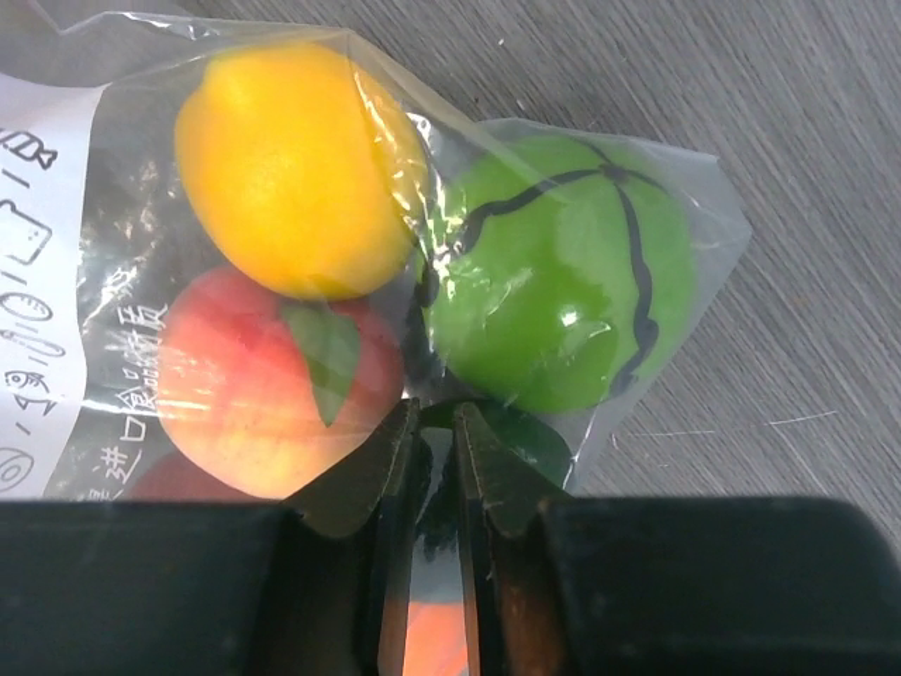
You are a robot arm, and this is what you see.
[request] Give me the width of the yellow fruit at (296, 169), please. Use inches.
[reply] I'd say 2.5 in.
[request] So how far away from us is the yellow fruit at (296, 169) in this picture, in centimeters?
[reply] It's about 13.7 cm away.
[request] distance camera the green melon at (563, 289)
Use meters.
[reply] 0.141 m, roughly.
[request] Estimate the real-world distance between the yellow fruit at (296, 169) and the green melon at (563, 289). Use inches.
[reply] It comes to 2.9 in.
